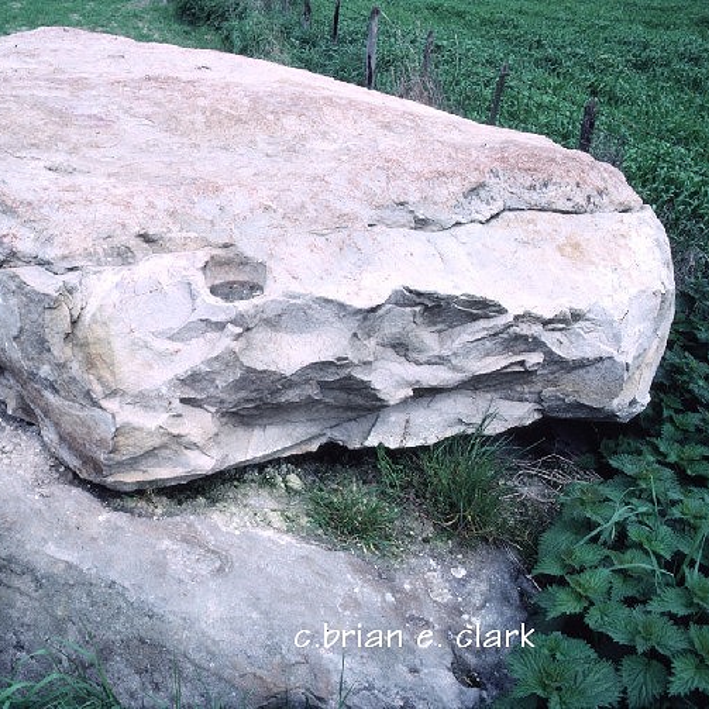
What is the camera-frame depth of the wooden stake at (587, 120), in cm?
492.6
